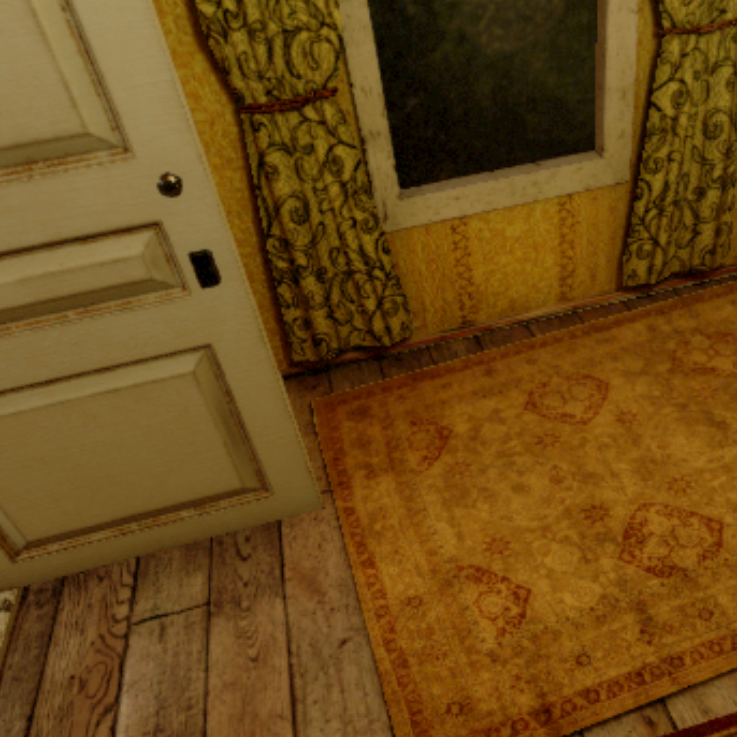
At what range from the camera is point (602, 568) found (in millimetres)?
1993

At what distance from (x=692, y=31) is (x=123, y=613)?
278 cm

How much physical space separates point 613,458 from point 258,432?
4.00ft

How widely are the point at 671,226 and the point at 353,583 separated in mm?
1979

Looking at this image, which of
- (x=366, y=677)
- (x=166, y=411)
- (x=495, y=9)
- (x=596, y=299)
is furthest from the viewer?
(x=596, y=299)

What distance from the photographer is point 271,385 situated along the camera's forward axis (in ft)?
6.90

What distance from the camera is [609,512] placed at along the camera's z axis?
7.08 ft

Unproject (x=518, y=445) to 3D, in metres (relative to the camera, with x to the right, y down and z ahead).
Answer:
(0.57, 0.29, 2.49)

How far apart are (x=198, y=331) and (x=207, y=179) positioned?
1.40 ft

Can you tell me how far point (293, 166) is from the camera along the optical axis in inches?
99.3

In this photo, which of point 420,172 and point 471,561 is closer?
point 471,561

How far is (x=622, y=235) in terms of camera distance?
2.96 meters

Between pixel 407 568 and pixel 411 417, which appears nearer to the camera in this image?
pixel 407 568

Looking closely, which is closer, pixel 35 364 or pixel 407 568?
pixel 35 364

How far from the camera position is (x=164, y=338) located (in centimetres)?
197

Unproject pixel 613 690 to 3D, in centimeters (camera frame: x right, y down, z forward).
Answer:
(65, 85, 169)

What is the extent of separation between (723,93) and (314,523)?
7.30 ft

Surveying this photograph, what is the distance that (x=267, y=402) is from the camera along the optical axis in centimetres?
214

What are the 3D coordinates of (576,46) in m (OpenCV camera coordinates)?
(0.80, -1.22, 2.59)

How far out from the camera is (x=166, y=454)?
2.19 metres

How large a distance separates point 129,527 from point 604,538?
5.06 ft

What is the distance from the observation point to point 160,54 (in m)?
1.59

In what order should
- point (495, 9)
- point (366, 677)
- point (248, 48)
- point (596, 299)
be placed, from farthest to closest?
point (596, 299)
point (495, 9)
point (248, 48)
point (366, 677)
